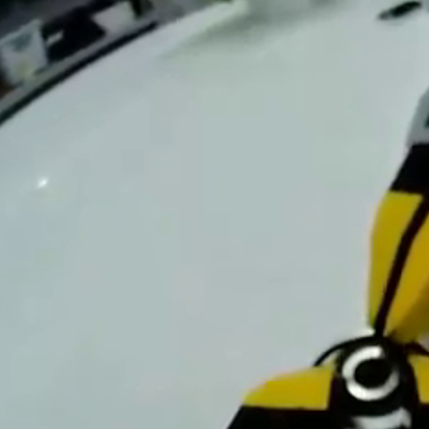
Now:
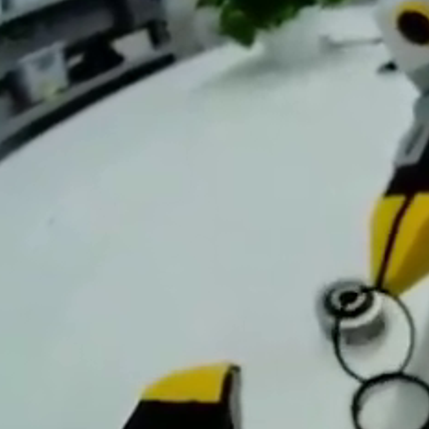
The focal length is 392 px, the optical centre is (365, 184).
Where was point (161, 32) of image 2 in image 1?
[143, 1]
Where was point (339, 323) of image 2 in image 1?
[360, 423]
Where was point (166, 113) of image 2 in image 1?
[134, 81]
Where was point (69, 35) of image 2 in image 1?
[46, 13]
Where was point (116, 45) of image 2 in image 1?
[97, 18]
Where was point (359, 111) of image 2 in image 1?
[362, 63]
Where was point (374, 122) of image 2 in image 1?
[383, 76]
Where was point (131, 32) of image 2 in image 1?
[113, 4]
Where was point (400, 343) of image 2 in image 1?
out of view
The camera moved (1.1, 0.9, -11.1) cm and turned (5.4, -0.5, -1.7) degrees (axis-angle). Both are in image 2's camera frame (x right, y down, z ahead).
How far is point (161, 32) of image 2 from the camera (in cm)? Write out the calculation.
Same point in image 1: (143, 1)
Lens distortion: too large to triangulate
Depth by eye ≈ 241.7 cm
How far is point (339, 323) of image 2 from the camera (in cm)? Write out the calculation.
Same point in image 1: (360, 423)
Lens distortion: too large to triangulate
Depth by eye ≈ 21.1 cm
